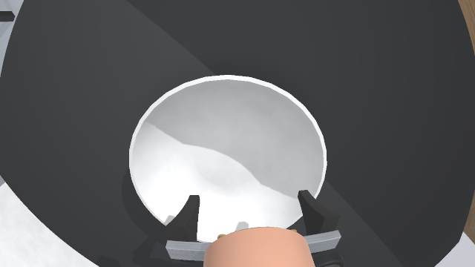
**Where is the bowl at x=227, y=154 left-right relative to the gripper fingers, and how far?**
left: 0.7 in

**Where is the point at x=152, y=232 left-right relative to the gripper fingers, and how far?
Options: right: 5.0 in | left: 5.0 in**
left: 5.0 in

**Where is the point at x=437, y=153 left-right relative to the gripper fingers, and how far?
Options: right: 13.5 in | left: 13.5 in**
right: 13.5 in

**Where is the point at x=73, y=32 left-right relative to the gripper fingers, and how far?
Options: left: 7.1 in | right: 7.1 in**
left: 7.1 in

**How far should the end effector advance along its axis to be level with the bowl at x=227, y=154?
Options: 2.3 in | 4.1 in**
2.3 in

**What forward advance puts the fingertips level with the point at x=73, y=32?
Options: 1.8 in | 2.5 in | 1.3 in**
2.5 in

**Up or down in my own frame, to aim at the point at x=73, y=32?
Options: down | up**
up

